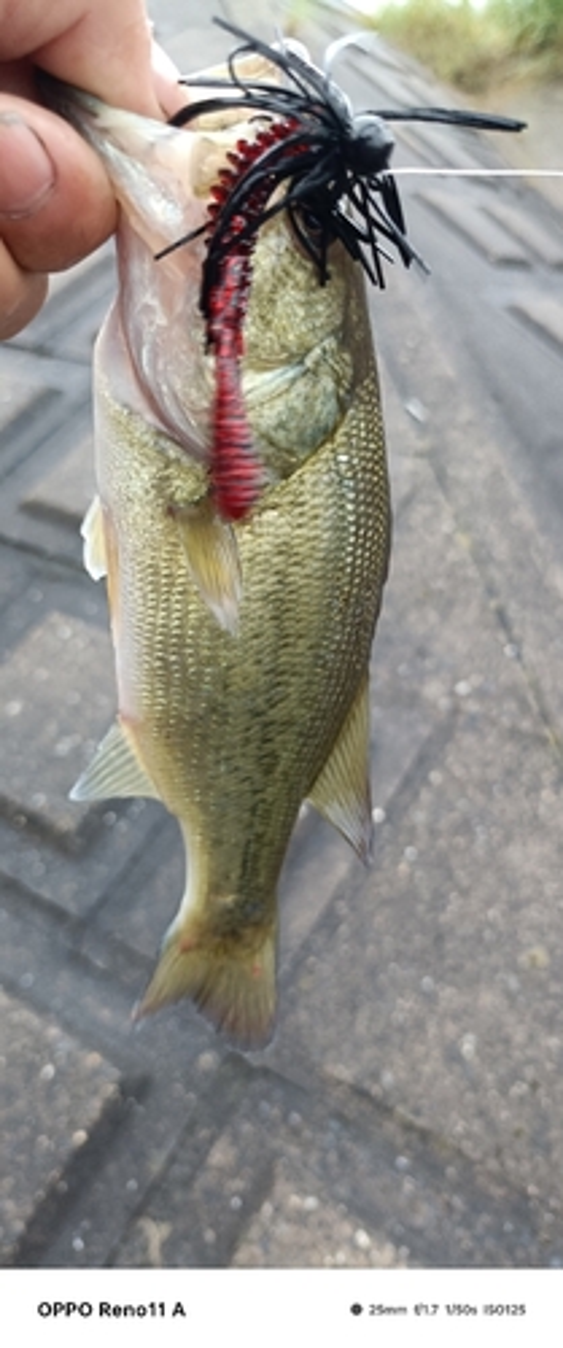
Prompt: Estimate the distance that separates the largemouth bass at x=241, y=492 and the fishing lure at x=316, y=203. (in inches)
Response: 2.7 in

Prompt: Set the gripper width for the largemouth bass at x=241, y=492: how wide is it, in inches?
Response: 2.7 in

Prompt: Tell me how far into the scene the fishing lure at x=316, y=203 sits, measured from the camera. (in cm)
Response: 33.9 cm

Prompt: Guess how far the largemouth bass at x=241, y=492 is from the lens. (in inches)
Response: 14.6 in

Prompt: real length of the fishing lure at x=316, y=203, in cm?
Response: 9.3 cm

